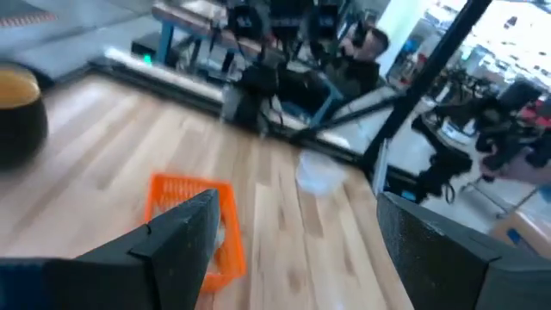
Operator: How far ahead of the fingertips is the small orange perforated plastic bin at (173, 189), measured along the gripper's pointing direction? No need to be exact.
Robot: around 26 cm
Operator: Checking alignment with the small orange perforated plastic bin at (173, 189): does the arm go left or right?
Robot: left
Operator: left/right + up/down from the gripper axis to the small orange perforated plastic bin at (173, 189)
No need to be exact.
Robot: left 16 cm, then down 12 cm
